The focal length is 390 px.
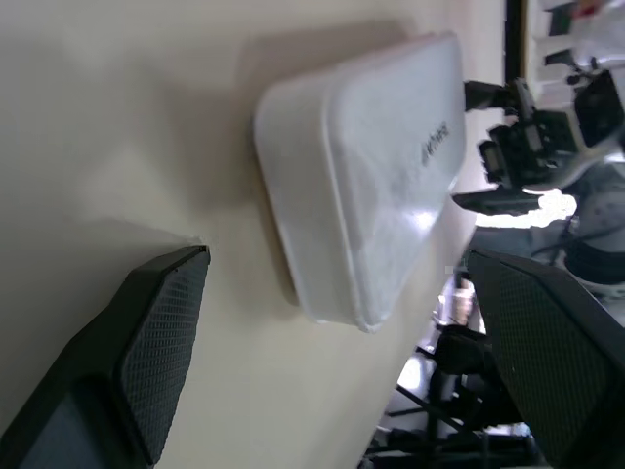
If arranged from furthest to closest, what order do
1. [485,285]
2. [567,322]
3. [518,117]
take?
[518,117] > [485,285] > [567,322]

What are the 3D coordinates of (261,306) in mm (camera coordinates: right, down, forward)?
(-17, 24, 130)

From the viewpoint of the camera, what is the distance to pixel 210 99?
10.3 centimetres

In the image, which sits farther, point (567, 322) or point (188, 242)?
point (188, 242)

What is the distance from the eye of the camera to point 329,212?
0.110m

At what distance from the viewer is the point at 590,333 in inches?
2.36

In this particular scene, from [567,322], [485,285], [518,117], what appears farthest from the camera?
[518,117]

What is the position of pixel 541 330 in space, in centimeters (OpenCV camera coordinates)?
(4.2, 1.7, 7.0)

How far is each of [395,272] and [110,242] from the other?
9.3cm

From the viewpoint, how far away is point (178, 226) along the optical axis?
0.326ft

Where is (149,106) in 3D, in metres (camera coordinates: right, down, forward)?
(-0.038, -0.030, 0.090)

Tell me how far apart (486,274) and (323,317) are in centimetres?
6.0

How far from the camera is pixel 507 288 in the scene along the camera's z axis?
0.267ft

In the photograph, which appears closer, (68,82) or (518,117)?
(68,82)

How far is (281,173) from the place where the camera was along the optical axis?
0.112m

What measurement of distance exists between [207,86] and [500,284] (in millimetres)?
88

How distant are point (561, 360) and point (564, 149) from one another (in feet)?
0.795

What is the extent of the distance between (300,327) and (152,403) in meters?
0.087

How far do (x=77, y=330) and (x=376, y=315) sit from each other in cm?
8.4

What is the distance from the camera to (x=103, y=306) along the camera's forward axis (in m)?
0.087

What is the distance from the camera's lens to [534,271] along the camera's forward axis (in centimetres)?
7.6

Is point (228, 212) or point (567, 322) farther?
point (228, 212)

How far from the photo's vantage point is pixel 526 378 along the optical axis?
0.074 meters
